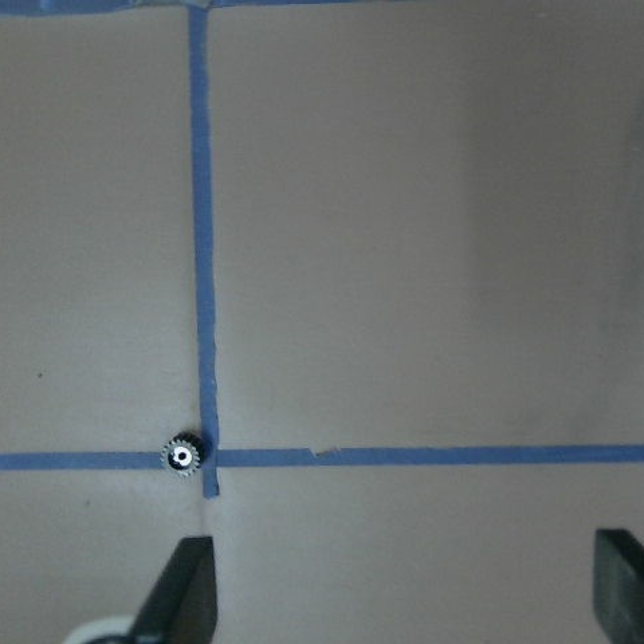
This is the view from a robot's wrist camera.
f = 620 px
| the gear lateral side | Left. |
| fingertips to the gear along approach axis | 0.175 metres. |
